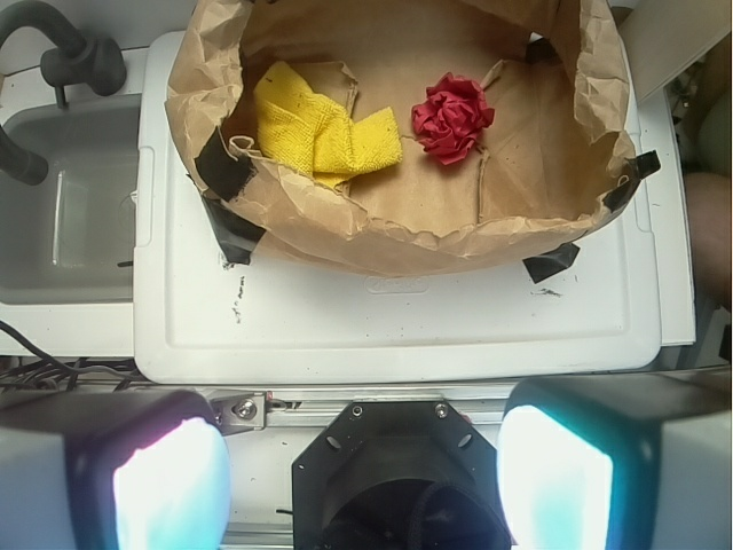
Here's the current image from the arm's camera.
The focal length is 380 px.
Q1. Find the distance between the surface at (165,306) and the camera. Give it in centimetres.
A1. About 29.4 centimetres.

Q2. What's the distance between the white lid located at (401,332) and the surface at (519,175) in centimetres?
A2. About 15.5 centimetres.

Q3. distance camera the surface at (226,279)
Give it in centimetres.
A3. About 29.5 centimetres.

